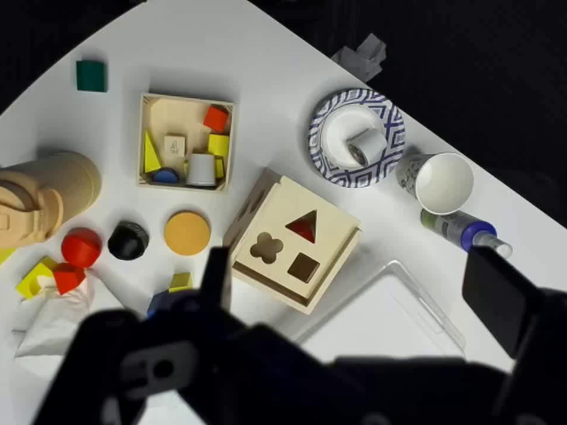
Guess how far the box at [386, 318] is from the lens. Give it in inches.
25.8 inches or so.
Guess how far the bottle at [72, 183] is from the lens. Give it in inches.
21.4 inches or so.
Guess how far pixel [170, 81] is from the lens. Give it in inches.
25.5 inches or so.
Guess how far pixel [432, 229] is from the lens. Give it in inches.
28.4 inches or so.
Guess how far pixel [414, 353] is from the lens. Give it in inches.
26.5 inches or so.
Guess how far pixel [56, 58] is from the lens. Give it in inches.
53.5 inches or so.
